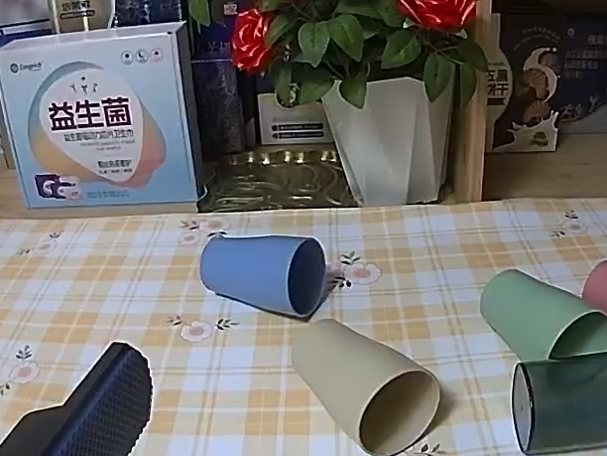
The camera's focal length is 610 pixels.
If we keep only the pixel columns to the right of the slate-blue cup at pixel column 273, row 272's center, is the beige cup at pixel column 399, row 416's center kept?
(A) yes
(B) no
A
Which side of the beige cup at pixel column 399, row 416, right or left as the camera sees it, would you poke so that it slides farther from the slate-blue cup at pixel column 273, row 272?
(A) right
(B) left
B
